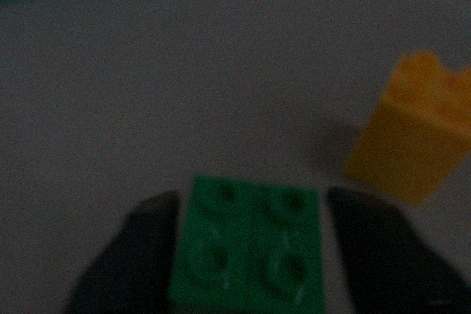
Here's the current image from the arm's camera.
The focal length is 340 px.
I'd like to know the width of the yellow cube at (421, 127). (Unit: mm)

30 millimetres.

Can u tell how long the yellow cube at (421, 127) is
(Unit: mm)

48 millimetres.

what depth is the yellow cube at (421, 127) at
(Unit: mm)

103 millimetres.

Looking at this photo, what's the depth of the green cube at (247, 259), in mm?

74 millimetres.

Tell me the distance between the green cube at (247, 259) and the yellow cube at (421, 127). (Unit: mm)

71 millimetres.

